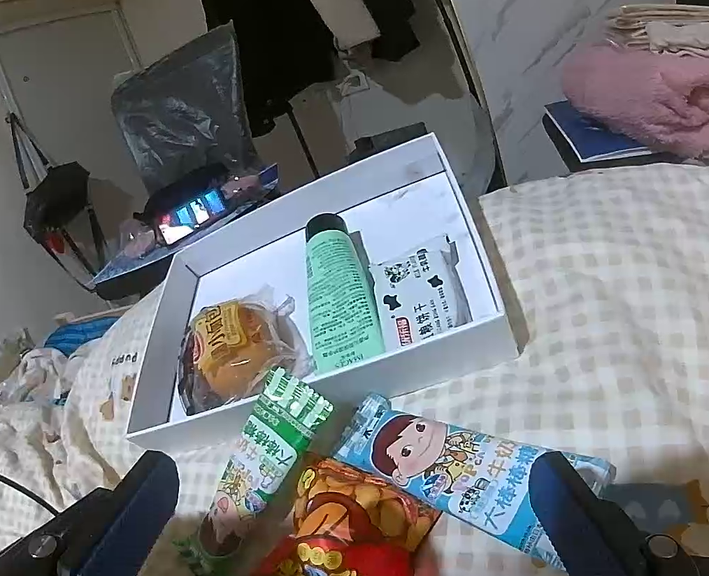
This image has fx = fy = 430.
> whats closer to the camera the spot at x=212, y=140 or the spot at x=668, y=228
The spot at x=668, y=228
> How much distance separates the camera from the spot at x=341, y=109? Roughly is fine.
70 inches
> What distance separates the spot at x=354, y=80 from the camera? Roughly is fine.
66 inches
